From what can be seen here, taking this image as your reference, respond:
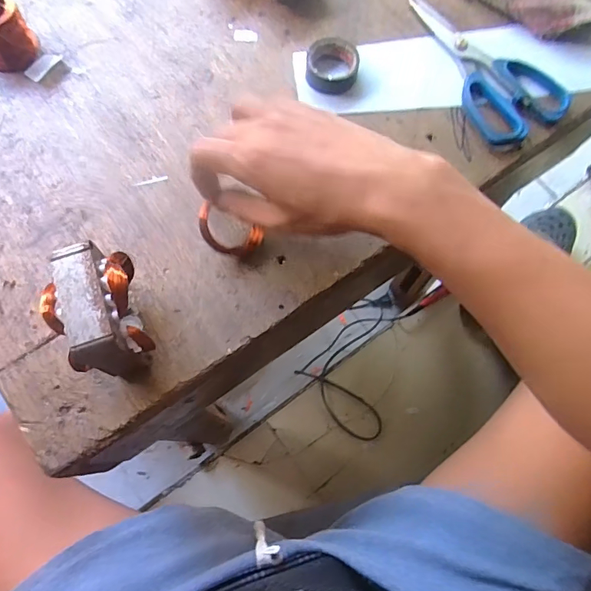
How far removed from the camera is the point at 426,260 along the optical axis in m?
0.255

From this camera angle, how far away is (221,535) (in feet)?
1.454

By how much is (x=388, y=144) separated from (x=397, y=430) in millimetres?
621

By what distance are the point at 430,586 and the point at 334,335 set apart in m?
0.671

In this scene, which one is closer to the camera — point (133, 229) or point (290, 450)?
point (133, 229)

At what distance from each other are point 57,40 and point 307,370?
2.348ft

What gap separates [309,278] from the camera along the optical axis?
35.1cm

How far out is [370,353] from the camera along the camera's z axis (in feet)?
2.787

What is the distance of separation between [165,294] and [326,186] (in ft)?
0.518

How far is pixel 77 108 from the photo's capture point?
398 mm

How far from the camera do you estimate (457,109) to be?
1.336 ft

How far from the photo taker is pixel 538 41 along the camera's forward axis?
44.2cm

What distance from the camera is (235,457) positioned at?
0.765 m

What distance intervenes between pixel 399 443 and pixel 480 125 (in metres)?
0.554

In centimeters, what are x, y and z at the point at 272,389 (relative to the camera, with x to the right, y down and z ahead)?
(-5.1, 21.0, 96.9)

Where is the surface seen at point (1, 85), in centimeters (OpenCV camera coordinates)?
(-26.8, -19.1, 40.2)

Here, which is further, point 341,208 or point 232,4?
point 232,4

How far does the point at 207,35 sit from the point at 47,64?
150 mm

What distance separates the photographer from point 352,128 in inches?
10.95

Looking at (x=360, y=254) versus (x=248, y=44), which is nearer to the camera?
(x=360, y=254)

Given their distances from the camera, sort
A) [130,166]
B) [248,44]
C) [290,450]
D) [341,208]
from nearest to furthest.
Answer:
[341,208]
[130,166]
[248,44]
[290,450]

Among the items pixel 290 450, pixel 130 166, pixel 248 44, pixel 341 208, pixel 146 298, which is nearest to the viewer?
pixel 341 208

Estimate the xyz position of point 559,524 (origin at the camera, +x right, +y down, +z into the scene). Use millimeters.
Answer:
(221, 193, 368)
